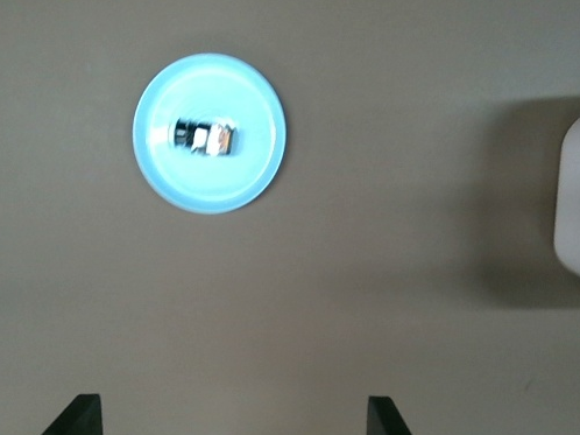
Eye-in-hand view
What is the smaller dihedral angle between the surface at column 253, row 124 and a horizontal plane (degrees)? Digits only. 3
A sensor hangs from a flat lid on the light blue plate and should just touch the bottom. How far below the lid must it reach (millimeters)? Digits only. 11
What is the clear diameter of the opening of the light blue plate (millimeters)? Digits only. 172
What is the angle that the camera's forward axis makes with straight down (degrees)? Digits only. 7
